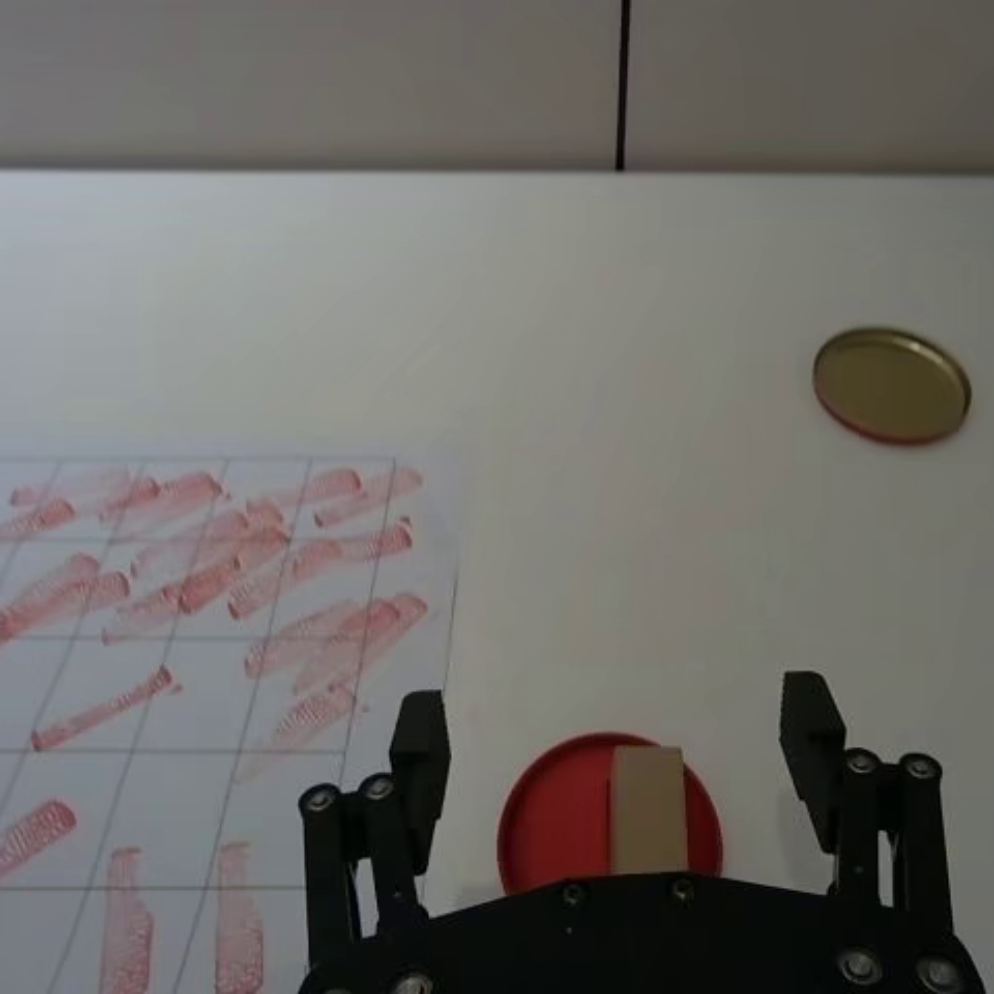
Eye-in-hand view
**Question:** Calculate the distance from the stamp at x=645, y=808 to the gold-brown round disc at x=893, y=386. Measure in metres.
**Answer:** 0.211 metres.

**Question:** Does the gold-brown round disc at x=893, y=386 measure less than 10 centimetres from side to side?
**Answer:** Yes.

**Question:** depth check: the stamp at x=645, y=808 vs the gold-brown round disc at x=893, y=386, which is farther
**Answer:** The gold-brown round disc.

